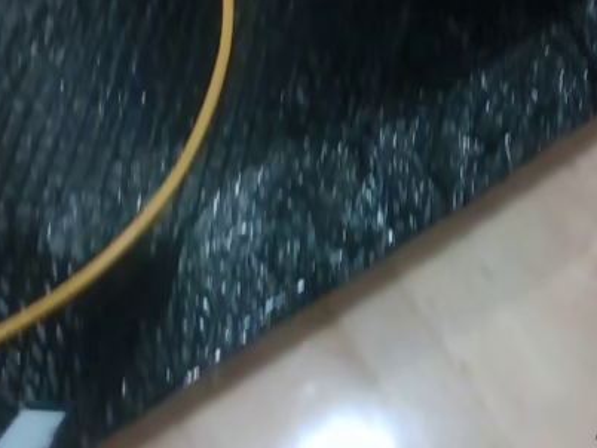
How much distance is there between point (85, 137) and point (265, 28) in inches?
4.37

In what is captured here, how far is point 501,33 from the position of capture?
49.6cm

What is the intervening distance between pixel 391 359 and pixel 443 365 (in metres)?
0.030

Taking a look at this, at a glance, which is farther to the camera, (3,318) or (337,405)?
(337,405)

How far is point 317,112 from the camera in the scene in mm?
474

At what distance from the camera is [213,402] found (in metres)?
0.492

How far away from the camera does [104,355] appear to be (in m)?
0.430

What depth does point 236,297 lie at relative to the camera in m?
0.441

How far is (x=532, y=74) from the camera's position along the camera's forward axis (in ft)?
1.603

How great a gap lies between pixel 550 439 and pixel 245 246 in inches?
8.05

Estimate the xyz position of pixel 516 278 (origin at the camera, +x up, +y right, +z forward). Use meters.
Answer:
(-0.032, 0.128, 0.527)

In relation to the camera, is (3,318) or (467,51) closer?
(3,318)

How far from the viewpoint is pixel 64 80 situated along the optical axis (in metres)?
0.473

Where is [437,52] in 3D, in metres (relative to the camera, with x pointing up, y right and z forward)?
(0.094, 0.076, 0.489)

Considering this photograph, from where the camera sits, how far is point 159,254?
0.445 m

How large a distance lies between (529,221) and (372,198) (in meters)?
0.129

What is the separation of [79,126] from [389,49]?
0.168 metres

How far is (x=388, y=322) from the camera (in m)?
0.513

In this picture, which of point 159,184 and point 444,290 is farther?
point 444,290

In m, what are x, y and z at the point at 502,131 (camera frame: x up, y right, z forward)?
(0.050, 0.109, 0.477)

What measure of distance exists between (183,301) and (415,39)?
19.0cm
